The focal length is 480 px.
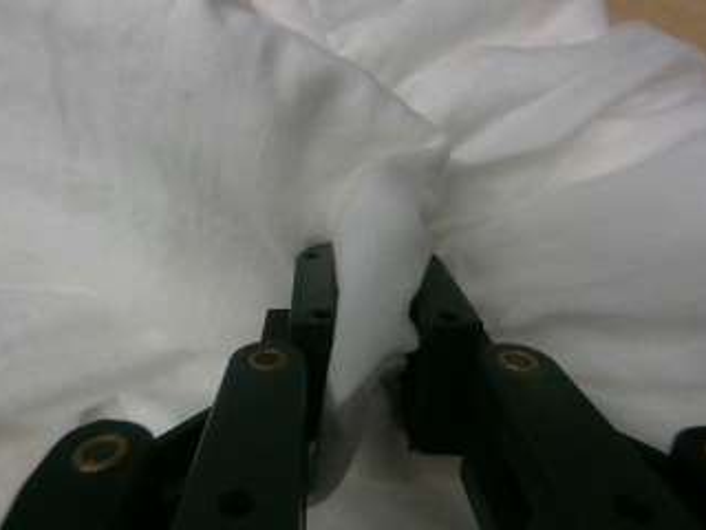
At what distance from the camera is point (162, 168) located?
125mm

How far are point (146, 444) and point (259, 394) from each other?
16 mm

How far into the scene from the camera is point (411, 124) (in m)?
0.12

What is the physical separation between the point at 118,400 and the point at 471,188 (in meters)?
0.11

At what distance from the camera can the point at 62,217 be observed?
13.0cm

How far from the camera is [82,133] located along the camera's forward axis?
133mm

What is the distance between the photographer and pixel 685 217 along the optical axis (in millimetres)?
114

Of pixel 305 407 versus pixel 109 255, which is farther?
pixel 109 255

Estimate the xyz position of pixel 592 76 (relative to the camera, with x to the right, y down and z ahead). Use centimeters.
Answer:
(6.4, -5.0, 13.3)

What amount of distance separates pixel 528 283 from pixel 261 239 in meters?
0.07

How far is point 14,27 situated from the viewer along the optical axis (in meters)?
0.14

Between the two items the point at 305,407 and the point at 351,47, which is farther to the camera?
the point at 351,47

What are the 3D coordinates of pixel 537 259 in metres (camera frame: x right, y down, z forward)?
(0.043, -0.001, 0.117)

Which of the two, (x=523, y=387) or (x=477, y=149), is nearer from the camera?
(x=523, y=387)

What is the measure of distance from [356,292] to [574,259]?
0.06m

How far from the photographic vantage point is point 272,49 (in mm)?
127

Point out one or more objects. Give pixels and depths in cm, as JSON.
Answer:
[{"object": "white garment", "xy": [378, 241], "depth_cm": 9.0}]

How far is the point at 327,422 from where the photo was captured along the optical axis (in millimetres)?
76
